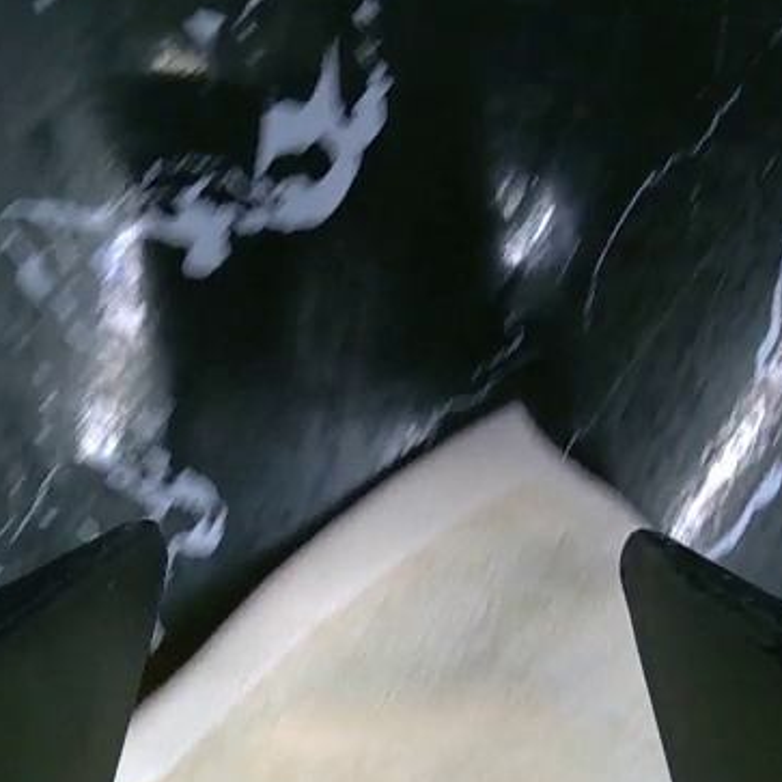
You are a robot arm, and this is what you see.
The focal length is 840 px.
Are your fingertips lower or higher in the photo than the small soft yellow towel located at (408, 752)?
Higher.
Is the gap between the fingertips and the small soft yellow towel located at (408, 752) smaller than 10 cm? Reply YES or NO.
YES.
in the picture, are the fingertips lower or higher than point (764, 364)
Lower.
